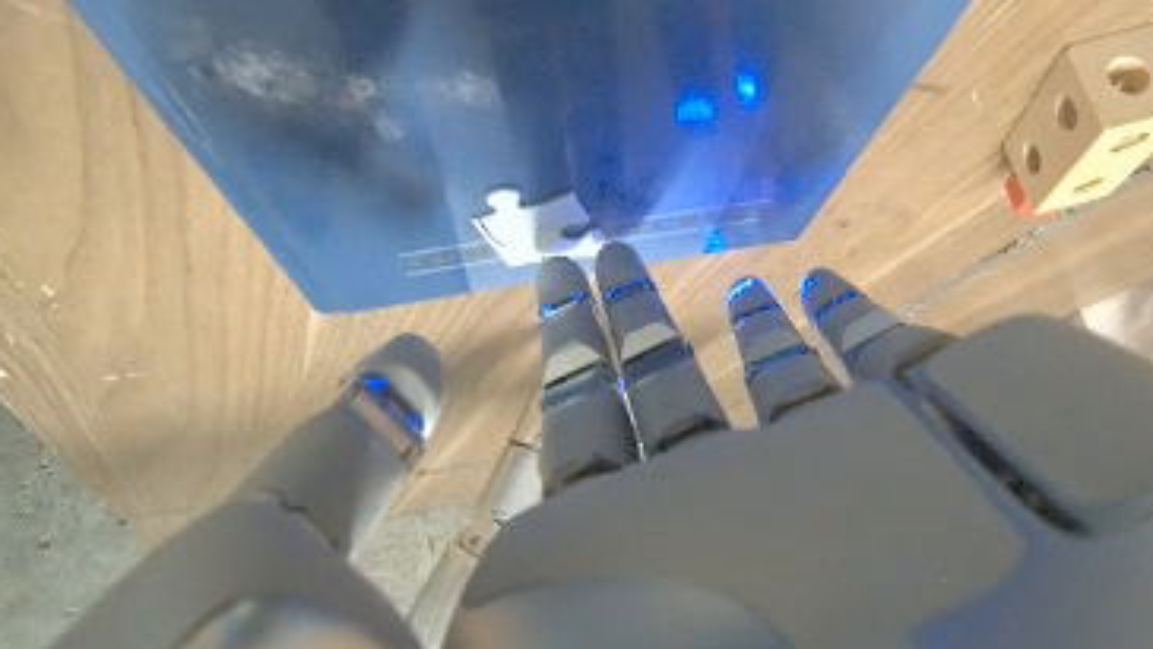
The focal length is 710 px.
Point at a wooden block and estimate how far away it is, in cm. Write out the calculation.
Pixel: (1113, 102)
Edges: (1048, 77), (1132, 168)
Size in pixels = √((1132 - 1048)² + (168 - 77)²) = 124 px
Real size ≈ 4.0 cm
Distance = focal length × real size / size in pixels = 710 × 4.0 / 124 = 22.9 cm
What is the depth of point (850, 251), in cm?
34.9
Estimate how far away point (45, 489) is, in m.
0.696
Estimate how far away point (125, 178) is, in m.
0.177
